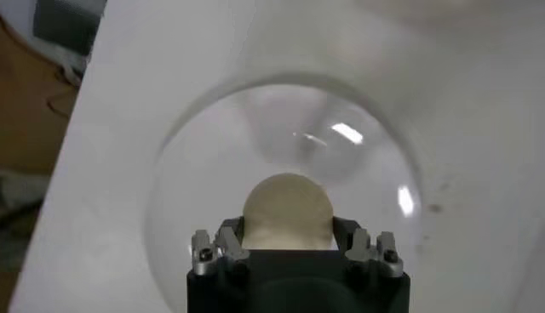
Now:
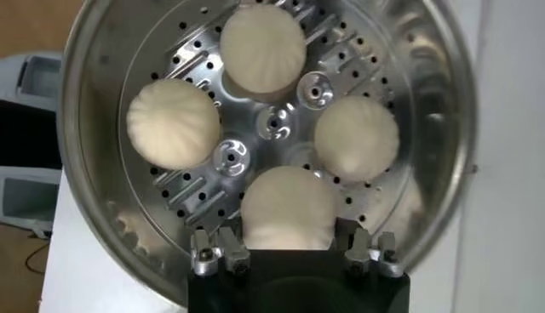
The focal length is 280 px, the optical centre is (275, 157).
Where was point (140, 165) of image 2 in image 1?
out of view
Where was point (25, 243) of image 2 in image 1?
[47, 86]
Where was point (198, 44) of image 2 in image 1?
out of view
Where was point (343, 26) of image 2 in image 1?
out of view
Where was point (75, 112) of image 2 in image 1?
out of view
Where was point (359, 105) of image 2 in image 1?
out of view
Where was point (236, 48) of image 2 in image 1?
out of view
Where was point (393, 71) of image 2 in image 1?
out of view
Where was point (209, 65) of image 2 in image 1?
out of view
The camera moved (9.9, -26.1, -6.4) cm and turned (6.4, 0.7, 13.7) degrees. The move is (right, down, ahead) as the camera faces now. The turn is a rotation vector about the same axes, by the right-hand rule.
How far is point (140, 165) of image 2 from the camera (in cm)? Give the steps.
In image 1: out of view, so can't triangulate
Depth ≈ 25.3 cm
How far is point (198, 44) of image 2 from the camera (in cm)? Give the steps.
In image 1: out of view, so can't triangulate
Depth ≈ 26.4 cm
